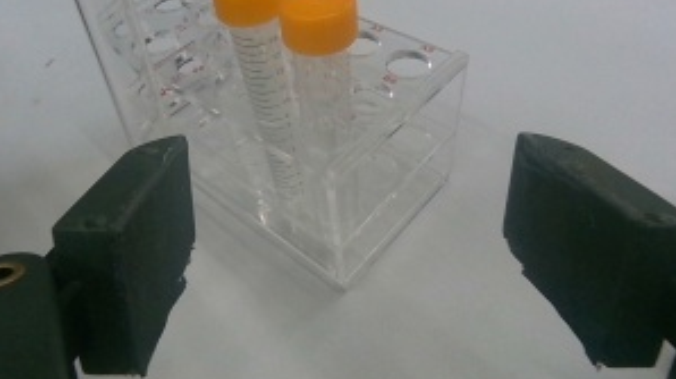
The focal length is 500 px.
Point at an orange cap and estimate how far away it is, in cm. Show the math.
Location: (316, 10)
Edges: (282, 18), (357, 18)
Size in the image = 357 - 282 = 75 px
Physical size ≈ 1.9 cm
Depth = focal length · physical size / size in the image = 500 · 1.9 / 75 = 12.7 cm
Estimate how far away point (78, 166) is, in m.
0.27
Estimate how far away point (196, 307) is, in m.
0.21
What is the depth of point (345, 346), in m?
0.19
